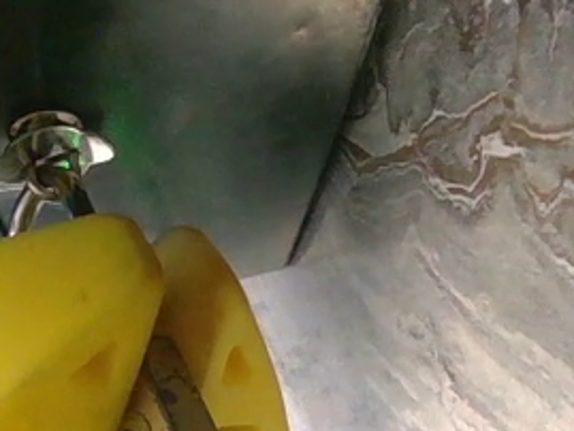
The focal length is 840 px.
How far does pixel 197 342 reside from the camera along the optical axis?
10.5 centimetres

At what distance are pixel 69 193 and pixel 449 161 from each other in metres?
0.060

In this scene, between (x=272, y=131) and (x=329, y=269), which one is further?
(x=329, y=269)

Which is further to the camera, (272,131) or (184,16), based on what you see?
(272,131)

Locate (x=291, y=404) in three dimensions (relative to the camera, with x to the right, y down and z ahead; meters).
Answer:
(0.001, 0.067, 0.292)

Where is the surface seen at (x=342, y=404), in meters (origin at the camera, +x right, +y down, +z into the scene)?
(0.015, 0.052, 0.226)

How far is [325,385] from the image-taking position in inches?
9.43

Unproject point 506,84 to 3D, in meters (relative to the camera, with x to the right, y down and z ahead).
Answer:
(0.029, -0.017, 0.114)

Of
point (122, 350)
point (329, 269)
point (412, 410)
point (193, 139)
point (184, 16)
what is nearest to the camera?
point (122, 350)

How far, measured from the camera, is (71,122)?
0.418 feet

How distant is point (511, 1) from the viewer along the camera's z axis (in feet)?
0.359

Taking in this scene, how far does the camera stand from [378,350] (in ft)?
0.617

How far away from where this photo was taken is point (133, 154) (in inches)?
5.79

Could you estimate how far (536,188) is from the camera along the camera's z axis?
0.366 feet

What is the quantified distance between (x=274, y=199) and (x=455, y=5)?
0.278 ft

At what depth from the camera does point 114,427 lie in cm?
10.0

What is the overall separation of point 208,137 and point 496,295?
0.059 meters

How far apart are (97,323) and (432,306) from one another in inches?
2.96

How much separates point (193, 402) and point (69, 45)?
0.167 ft

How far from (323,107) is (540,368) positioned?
0.069 metres

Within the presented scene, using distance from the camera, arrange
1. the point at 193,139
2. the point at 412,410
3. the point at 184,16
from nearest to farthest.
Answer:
the point at 184,16, the point at 193,139, the point at 412,410

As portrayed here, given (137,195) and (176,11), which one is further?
(137,195)

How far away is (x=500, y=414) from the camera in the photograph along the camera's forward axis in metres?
0.135
